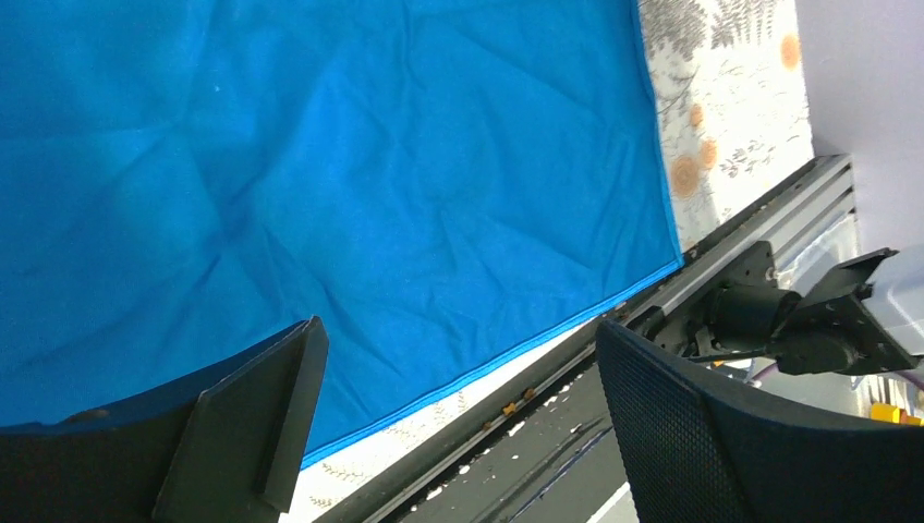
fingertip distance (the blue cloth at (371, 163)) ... 0.15m
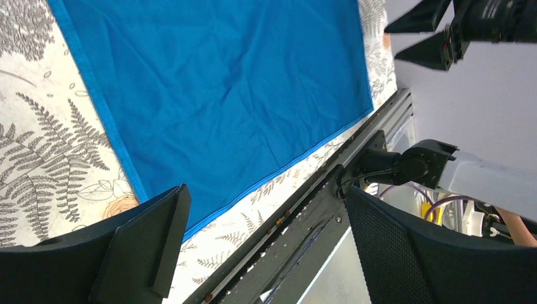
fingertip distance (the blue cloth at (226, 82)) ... 0.19m
